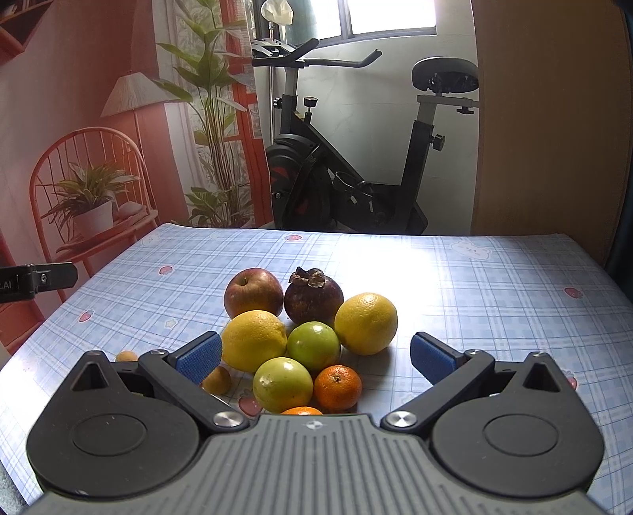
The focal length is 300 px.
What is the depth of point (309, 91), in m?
1.28
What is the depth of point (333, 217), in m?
1.25
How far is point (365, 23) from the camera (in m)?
1.07
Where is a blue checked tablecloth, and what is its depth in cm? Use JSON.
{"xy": [475, 301], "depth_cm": 30.7}
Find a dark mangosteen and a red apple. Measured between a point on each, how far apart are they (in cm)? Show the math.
Dark mangosteen: at (313, 297), depth ≈ 28.1 cm
Red apple: at (253, 292), depth ≈ 28.4 cm
Offset in the image plane ≈ 5.9 cm
Depth offset = 28.4 − 28.1 = 0.3 cm
Distance = √(offset in the image plane² + depth offset²) = √(5.9² + 0.3²) = 5.9 cm
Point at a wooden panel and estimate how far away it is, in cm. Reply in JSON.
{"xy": [546, 119], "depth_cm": 34.8}
